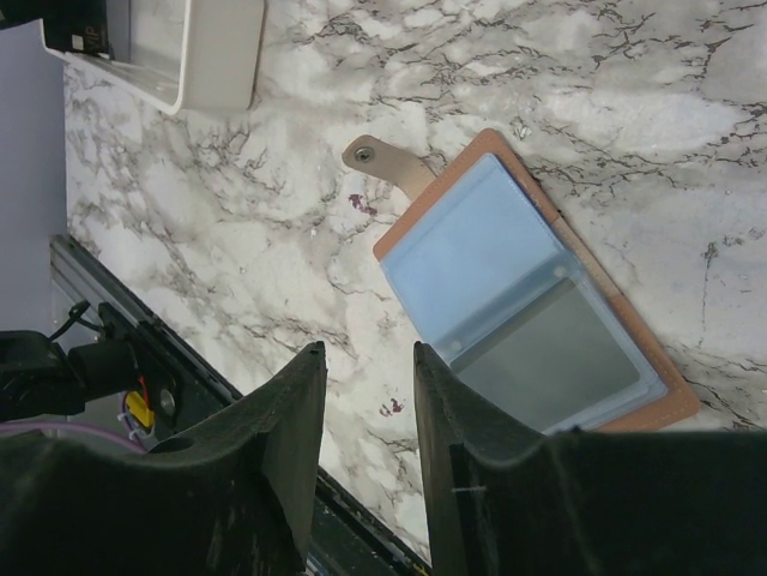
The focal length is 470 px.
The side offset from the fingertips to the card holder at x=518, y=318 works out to 7.1 cm to the right.
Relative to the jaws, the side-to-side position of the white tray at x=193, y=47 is 11.7 cm to the left.
